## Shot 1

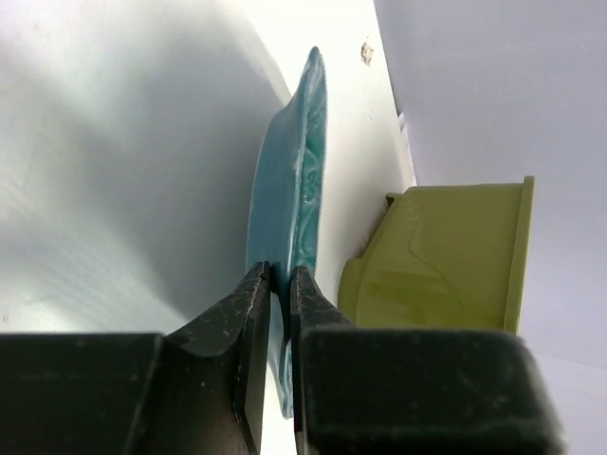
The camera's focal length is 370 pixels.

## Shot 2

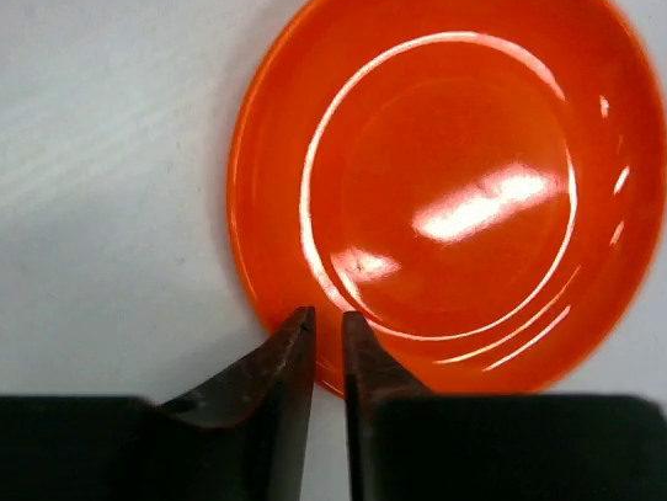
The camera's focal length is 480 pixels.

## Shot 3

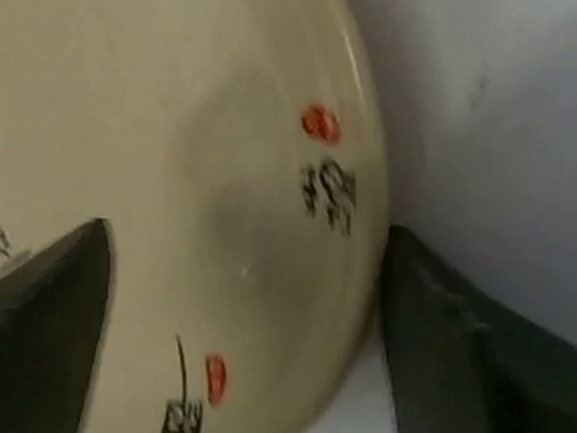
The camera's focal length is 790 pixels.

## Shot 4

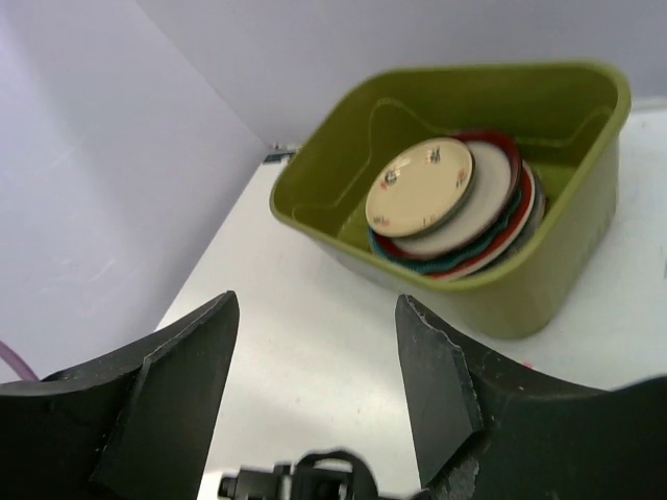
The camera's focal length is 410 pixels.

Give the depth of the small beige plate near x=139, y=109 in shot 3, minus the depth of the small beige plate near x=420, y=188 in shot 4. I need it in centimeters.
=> -36.2 centimetres
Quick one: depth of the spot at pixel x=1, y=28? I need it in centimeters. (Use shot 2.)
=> 11.8 centimetres
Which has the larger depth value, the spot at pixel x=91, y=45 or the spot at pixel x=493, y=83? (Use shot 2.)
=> The spot at pixel x=493, y=83
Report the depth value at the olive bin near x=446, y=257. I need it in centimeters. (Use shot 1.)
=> 36.6 centimetres
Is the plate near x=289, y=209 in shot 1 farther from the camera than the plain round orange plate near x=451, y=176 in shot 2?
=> No
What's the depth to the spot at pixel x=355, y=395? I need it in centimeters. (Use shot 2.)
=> 8.3 centimetres
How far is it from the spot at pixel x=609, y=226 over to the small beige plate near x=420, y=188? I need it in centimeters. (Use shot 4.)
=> 21.8 centimetres
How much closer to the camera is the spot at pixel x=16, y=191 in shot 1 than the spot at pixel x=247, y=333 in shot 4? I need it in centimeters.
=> 55.5 centimetres
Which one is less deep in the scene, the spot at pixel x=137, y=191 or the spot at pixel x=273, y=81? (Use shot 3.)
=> The spot at pixel x=273, y=81
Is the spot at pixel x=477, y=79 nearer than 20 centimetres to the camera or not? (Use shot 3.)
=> Yes
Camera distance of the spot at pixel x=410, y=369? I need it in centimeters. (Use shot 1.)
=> 3.3 centimetres
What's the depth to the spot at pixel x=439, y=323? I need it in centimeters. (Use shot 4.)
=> 11.0 centimetres
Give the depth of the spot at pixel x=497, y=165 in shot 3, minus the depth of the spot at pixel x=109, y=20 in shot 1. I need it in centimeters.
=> -3.6 centimetres
